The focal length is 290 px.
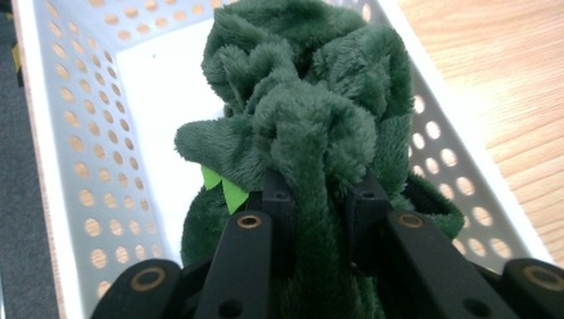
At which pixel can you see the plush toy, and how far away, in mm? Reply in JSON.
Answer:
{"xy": [299, 100], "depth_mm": 84}

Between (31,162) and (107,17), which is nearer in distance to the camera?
(107,17)

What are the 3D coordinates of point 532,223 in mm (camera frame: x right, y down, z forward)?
(155, 40, 178)

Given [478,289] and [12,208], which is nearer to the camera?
[478,289]

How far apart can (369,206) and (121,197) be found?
137 millimetres

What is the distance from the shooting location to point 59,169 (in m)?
0.12

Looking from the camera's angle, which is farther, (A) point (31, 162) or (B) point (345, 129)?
(A) point (31, 162)

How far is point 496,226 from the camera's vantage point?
116 millimetres

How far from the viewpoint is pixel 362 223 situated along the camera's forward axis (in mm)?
78

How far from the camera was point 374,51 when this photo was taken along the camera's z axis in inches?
3.79

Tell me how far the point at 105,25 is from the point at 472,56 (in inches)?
10.19

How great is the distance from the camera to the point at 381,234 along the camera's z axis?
0.244 ft

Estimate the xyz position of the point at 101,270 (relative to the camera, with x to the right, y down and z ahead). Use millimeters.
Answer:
(-78, 48, 123)

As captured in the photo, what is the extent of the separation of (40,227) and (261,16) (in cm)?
98.2

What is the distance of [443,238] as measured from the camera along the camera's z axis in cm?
6.5

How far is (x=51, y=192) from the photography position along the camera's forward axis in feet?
0.38

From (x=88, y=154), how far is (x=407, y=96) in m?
0.15

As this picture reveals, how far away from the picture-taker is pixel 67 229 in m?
0.11
